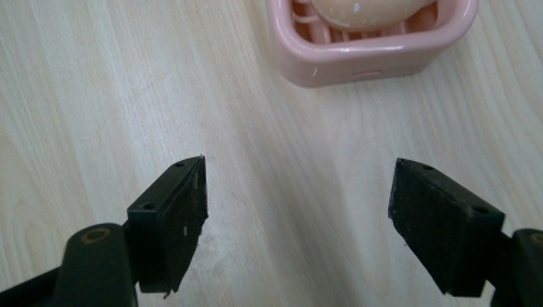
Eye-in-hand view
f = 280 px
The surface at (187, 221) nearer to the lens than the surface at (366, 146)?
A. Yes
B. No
A. Yes
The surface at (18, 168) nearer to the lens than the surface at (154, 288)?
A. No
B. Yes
A. No
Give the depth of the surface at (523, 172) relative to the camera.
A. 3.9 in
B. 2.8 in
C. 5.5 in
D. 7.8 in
C. 5.5 in
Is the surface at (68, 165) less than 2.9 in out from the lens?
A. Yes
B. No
B. No
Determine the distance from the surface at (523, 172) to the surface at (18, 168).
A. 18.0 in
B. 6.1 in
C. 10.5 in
C. 10.5 in
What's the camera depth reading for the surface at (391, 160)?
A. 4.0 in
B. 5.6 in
B. 5.6 in
